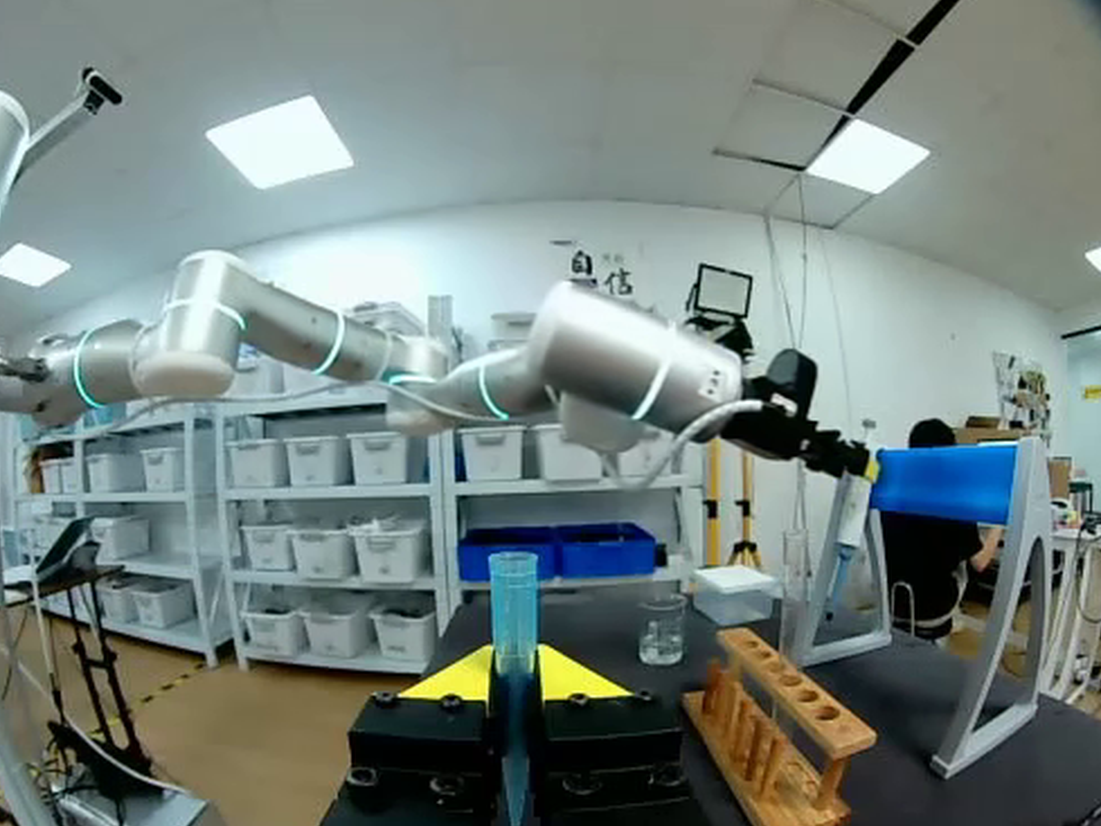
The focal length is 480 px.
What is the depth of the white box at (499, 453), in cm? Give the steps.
Actual size ~ 24.6 cm
Opposite edges: (464, 453), (521, 453)
Apparent size = 521 - 464 = 57 px
Depth = focal length * actual size / apparent size = 480 * 24.6 / 57 = 207.2 cm
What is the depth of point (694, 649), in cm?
60.3
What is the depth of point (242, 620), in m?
2.154
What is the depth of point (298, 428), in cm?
250.9
